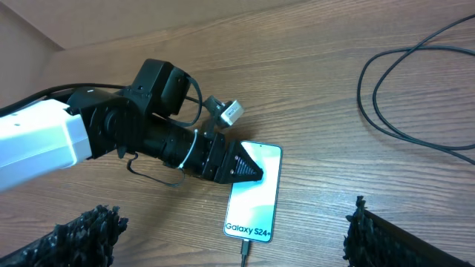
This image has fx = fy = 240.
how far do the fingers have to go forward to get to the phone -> Roughly 9.8 inches
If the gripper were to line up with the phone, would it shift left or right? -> Right
